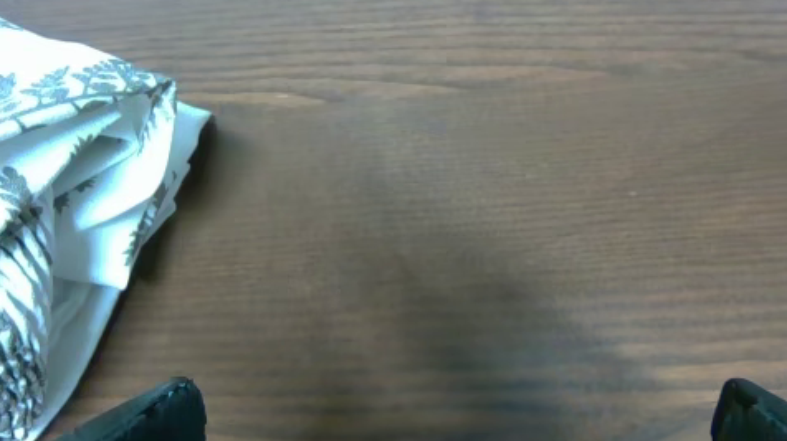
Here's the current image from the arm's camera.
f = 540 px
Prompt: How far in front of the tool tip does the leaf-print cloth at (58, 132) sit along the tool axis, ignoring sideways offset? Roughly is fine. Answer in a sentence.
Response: The gripper's remaining advance to be level with the leaf-print cloth at (58, 132) is 8 centimetres.

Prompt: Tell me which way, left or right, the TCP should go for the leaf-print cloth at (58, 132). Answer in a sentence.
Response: To line up with the leaf-print cloth at (58, 132), the gripper must shift left.

